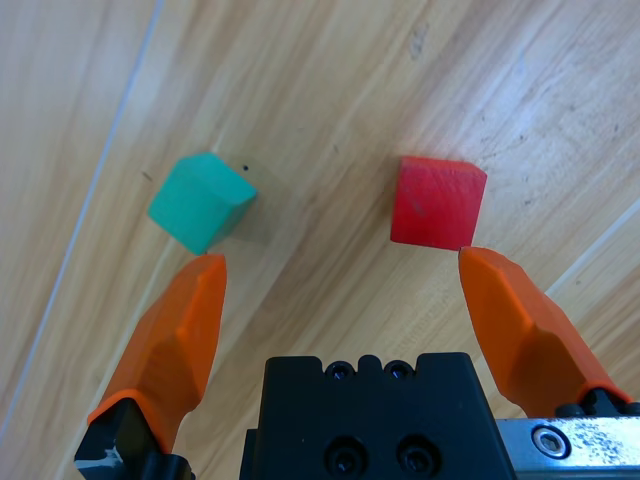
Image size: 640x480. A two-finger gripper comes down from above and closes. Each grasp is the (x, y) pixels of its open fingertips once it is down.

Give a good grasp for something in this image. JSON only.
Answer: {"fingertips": [[158, 169], [272, 219]]}

